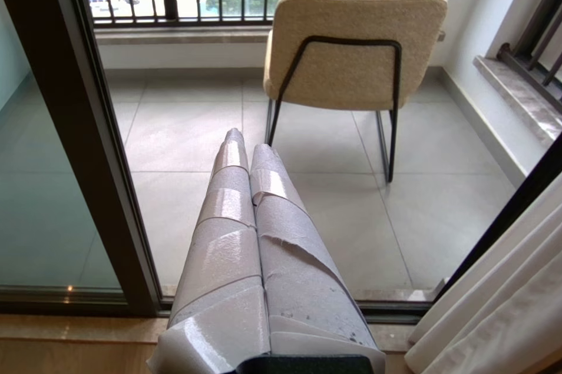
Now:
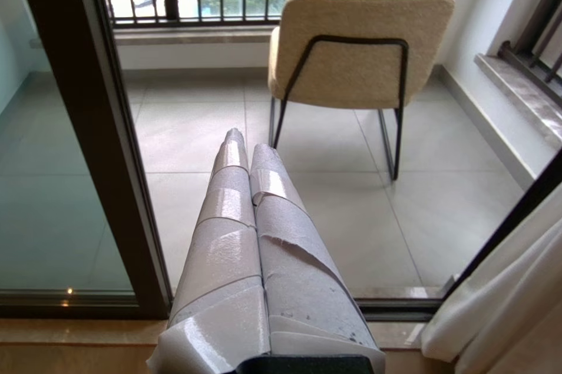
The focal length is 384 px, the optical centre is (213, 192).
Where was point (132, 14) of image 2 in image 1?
[131, 13]
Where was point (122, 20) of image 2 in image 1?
[121, 19]
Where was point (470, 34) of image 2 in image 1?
[470, 36]
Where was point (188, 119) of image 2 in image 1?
[185, 118]
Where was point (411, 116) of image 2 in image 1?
[408, 117]
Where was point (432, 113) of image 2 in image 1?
[430, 115]
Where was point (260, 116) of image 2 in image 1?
[257, 116]
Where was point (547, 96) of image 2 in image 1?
[544, 99]
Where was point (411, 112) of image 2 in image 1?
[409, 113]
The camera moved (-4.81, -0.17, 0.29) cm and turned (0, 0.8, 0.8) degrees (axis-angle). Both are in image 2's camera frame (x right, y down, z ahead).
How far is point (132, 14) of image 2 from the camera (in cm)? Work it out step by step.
In image 1: (131, 13)
Lens distortion: small
With the camera's turn undone = (131, 13) rotated by (0, -0.8, -0.8) degrees = (123, 14)
Shift in x = 123 - 132 = -9 px, too small to triangulate
Estimated depth: about 222.7 cm
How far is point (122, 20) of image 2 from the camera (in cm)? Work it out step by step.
In image 1: (121, 19)
Lens distortion: small
With the camera's turn undone = (121, 19) rotated by (0, -0.8, -0.8) degrees = (113, 20)
Shift in x = 113 - 122 = -9 px, too small to triangulate
Estimated depth: about 224.3 cm
